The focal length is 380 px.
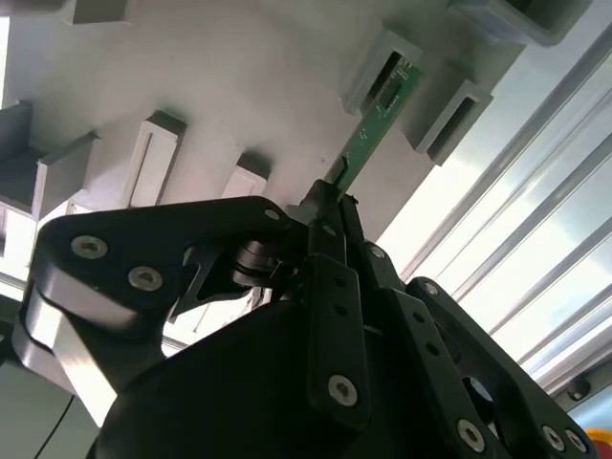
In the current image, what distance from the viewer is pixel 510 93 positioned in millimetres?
179

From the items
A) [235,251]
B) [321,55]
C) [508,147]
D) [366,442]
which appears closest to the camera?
[366,442]

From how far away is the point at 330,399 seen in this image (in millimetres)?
62

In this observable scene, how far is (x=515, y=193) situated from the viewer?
0.21 m

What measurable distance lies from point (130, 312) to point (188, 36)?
14.1cm

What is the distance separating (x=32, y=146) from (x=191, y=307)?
16.1 cm

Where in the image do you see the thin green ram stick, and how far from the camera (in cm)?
[380,115], 15.4 cm

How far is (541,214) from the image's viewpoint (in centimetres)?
21.2

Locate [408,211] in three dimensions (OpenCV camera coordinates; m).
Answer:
(0.059, -0.008, 0.215)

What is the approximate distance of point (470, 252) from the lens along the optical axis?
228 millimetres

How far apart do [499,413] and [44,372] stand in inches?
4.18

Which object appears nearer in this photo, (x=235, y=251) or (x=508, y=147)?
(x=235, y=251)

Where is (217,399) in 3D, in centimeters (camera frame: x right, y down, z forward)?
(-1.4, 2.8, 6.2)

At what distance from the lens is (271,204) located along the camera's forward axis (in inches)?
4.87

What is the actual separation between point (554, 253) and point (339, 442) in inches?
8.60

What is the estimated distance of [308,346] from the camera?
0.233 feet

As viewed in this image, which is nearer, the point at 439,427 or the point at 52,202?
the point at 439,427

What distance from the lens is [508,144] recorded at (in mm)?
192
